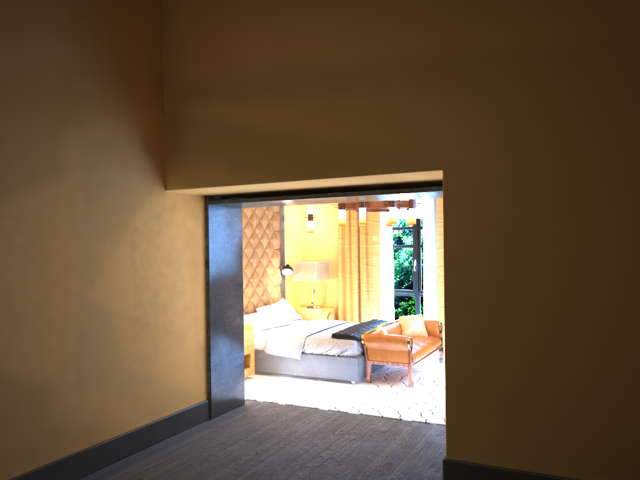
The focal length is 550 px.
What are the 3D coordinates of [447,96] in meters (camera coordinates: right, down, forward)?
(0.88, -1.07, 3.82)

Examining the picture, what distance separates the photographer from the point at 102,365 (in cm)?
429

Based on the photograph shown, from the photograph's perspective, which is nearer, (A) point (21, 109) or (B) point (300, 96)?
(A) point (21, 109)

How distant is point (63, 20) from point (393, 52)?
7.84ft

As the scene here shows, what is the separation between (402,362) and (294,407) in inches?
59.4

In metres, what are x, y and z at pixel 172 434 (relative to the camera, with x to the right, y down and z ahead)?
(-1.32, 1.64, 4.96)

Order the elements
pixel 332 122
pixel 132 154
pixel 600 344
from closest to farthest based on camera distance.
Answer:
pixel 600 344
pixel 332 122
pixel 132 154

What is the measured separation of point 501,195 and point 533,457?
1.72 metres

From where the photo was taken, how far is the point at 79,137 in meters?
4.11

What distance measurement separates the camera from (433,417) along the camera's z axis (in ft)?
17.7

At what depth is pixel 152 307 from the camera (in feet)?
15.7

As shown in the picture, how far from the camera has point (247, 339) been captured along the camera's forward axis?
6.99 metres

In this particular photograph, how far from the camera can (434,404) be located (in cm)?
584

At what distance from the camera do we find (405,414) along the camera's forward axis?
548cm

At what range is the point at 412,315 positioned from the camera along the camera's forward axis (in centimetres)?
789

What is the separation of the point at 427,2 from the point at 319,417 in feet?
12.5

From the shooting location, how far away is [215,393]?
549 centimetres

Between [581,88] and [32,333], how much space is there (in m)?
3.92

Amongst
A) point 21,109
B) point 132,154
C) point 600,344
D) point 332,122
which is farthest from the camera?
point 132,154

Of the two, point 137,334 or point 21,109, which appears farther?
point 137,334

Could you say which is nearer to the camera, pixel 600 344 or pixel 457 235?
pixel 600 344

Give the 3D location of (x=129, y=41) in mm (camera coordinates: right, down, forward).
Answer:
(-1571, -1734, 4573)

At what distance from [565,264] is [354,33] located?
222 cm
